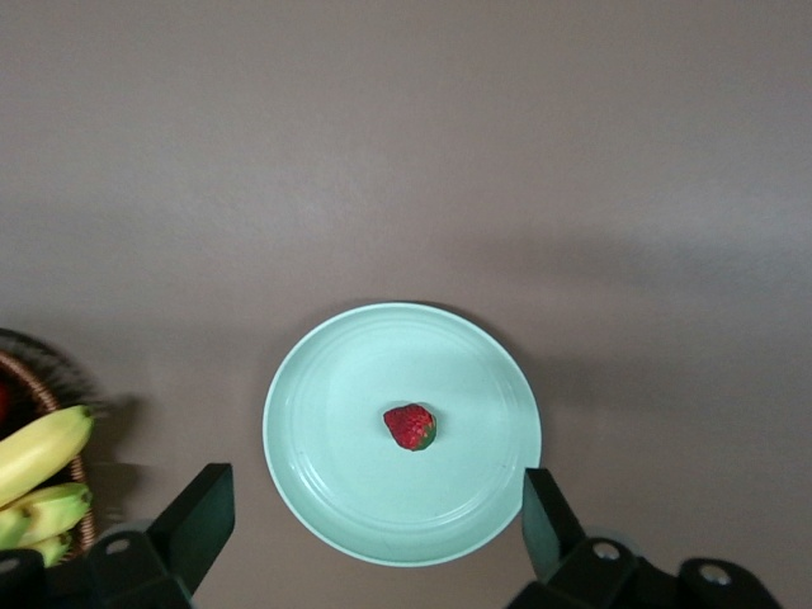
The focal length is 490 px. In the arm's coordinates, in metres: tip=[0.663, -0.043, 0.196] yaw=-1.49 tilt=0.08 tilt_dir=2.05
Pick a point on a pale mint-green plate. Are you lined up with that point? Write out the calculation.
Pale mint-green plate: at (387, 504)
Spot straight below the gripper: (417, 362)
Error right in the picture ≈ -0.025 m
Error up in the picture ≈ -0.112 m
Picture right, in the arm's axes = (cos(yaw), sin(yaw)) = (cos(-1.49), sin(-1.49)) = (0.081, -0.997)
Picture up, in the arm's axes = (-sin(yaw), cos(yaw)) = (0.997, 0.081)
Move = error right × picture right + error up × picture up = -0.025 × (0.081, -0.997) + (-0.112) × (0.997, 0.081) = (-0.114, 0.016) m
Target = tip + move = (0.663, -0.043) + (-0.114, 0.016) = (0.549, -0.027) m
Length of the move = √((-0.114)² + 0.016²) = 0.115 m
Lined up (within 0.02 m)? 0.115 ≥ 0.02, so no
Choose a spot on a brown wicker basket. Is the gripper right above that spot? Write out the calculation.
Brown wicker basket: at (34, 399)
Spot straight below the gripper: (417, 362)
Error right in the picture ≈ -0.298 m
Error up in the picture ≈ -0.028 m
Picture right, in the arm's axes = (cos(yaw), sin(yaw)) = (cos(-1.49), sin(-1.49)) = (0.081, -0.997)
Picture up, in the arm's axes = (-sin(yaw), cos(yaw)) = (0.997, 0.081)
Move = error right × picture right + error up × picture up = -0.298 × (0.081, -0.997) + (-0.028) × (0.997, 0.081) = (-0.052, 0.295) m
Target = tip + move = (0.663, -0.043) + (-0.052, 0.295) = (0.611, 0.252) m
Length of the move = √((-0.052)² + 0.295²) = 0.300 m
Lined up (within 0.02 m)? 0.300 ≥ 0.02, so no
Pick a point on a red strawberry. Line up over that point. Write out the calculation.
Red strawberry: at (412, 425)
Spot straight below the gripper: (417, 362)
Error right in the picture ≈ -0.002 m
Error up in the picture ≈ -0.039 m
Picture right, in the arm's axes = (cos(yaw), sin(yaw)) = (cos(-1.49), sin(-1.49)) = (0.081, -0.997)
Picture up, in the arm's axes = (-sin(yaw), cos(yaw)) = (0.997, 0.081)
Move = error right × picture right + error up × picture up = -0.002 × (0.081, -0.997) + (-0.039) × (0.997, 0.081) = (-0.039, -0.001) m
Target = tip + move = (0.663, -0.043) + (-0.039, -0.001) = (0.624, -0.044) m
Length of the move = √((-0.039)² + (-0.001)²) = 0.039 m
Lined up before moving (within 0.02 m)? 0.039 ≥ 0.02, so no
